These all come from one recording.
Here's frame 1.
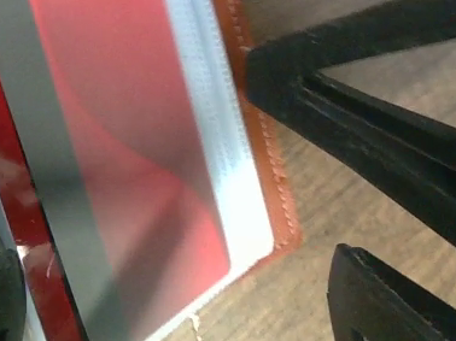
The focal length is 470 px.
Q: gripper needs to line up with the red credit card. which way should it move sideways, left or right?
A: Left
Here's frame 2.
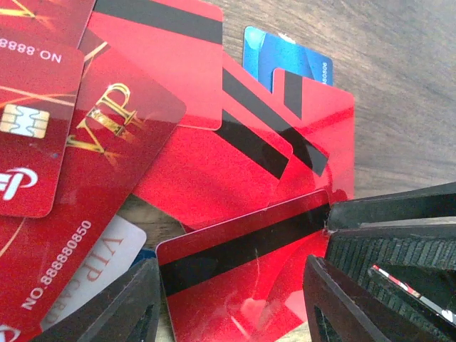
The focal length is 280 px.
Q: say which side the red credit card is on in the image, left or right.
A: Left
